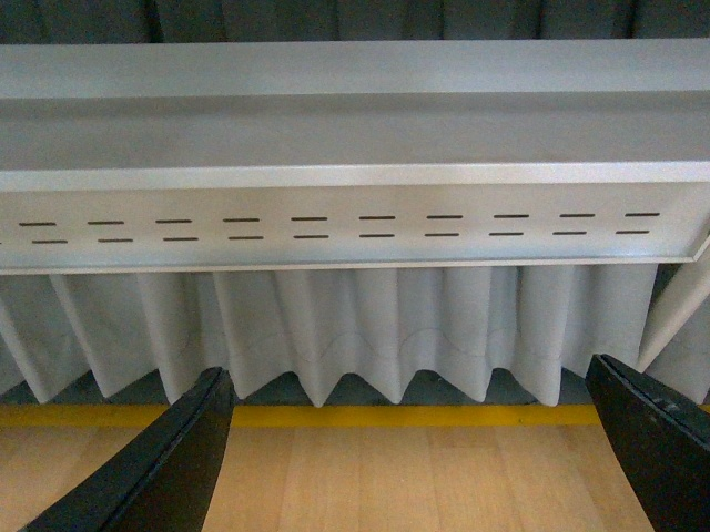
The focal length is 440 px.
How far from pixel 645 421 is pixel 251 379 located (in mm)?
754

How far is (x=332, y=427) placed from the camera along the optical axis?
2.606 ft

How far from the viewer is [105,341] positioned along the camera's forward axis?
2.519ft

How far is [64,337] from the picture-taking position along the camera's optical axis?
788mm

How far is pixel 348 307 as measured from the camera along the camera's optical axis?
0.752 meters

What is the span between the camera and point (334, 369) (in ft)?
2.569

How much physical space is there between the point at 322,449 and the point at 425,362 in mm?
234

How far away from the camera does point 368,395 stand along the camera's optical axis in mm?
851

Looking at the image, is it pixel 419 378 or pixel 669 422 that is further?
pixel 419 378

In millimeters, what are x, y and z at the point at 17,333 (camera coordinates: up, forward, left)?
(-100, 708, 548)

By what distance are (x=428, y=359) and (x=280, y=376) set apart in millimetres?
286

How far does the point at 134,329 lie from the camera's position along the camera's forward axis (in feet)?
2.553

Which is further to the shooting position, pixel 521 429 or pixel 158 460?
pixel 521 429

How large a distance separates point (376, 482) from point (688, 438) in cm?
70.6

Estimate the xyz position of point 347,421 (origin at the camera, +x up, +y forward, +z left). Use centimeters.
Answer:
(-27.5, 80.6, 1.4)

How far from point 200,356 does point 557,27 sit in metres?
0.744

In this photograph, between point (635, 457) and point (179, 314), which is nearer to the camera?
point (635, 457)

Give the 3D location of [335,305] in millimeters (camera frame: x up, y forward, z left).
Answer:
(-57, 740, 33)

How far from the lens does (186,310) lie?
0.733 meters

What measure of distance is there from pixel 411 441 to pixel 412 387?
104 mm

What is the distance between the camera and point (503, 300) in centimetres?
74.5
